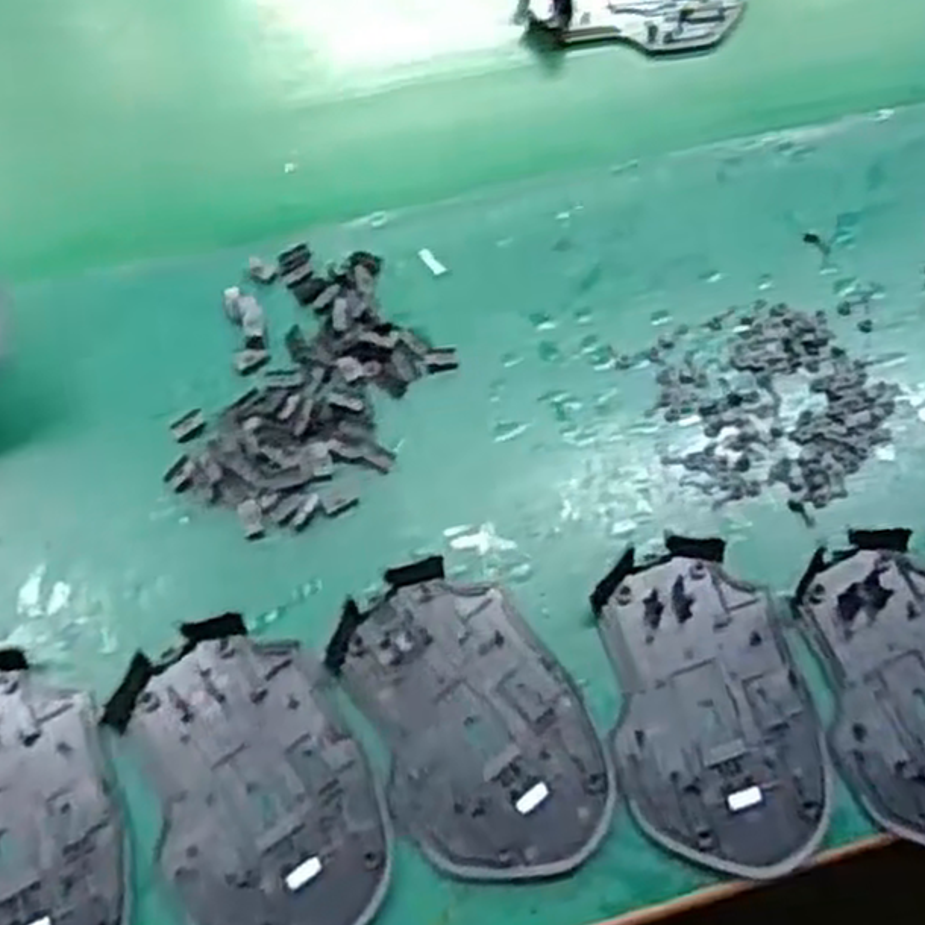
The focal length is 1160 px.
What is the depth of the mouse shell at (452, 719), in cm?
41.2
